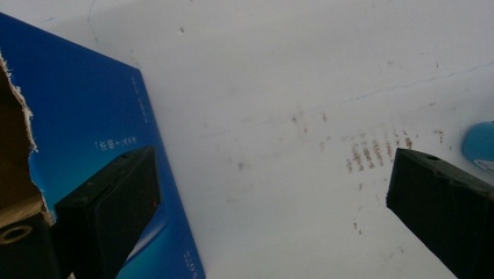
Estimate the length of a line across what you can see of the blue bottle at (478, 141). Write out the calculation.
Real span ~ 4.3 cm
Edge pixels: (478, 123), (478, 165)
Apparent span = 165 - 123 = 42 px
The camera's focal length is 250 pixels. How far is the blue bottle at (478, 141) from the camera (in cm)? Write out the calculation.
Distance from the camera = focal length * real span / apparent span = 250 * 4.3 / 42 = 25.6 cm
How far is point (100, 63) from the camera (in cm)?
19.4
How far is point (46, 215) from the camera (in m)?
0.10
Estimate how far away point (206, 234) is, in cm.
28.7
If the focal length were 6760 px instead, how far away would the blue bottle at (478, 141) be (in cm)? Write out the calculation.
Distance from the camera = focal length * real span / apparent span = 6760 * 4.3 / 42 = 692.1 cm
